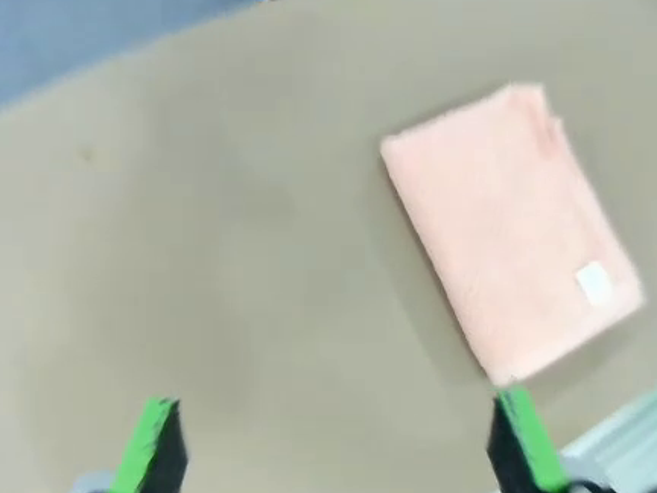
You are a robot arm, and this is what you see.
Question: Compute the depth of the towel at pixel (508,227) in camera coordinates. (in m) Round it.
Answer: 0.51 meters

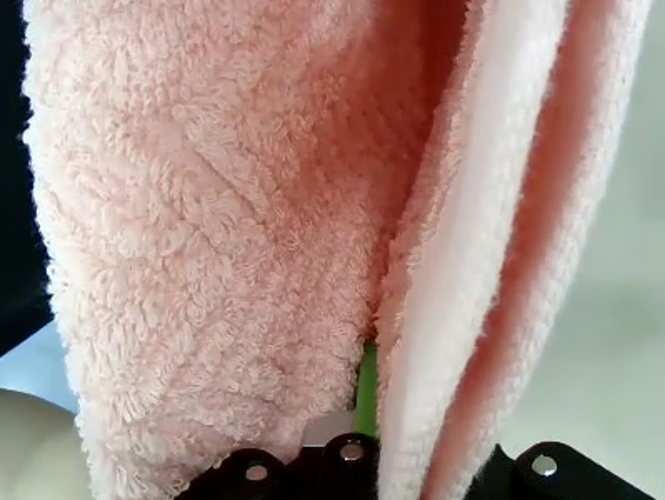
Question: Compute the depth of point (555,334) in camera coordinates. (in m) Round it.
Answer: 0.49 meters

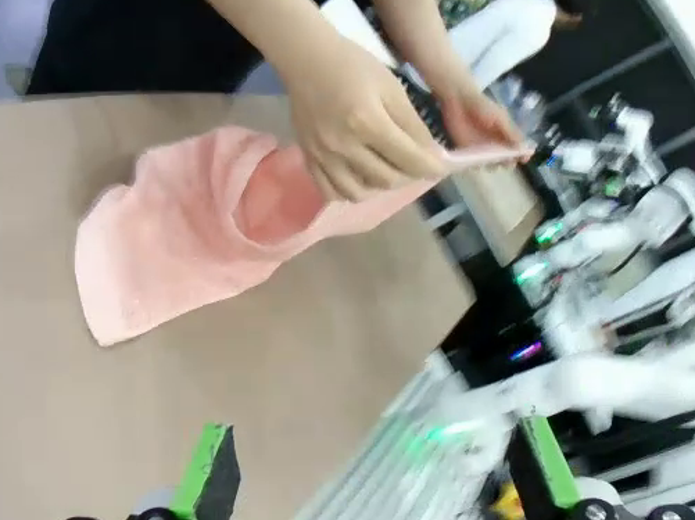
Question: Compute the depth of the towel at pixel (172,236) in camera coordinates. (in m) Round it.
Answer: 0.61 meters

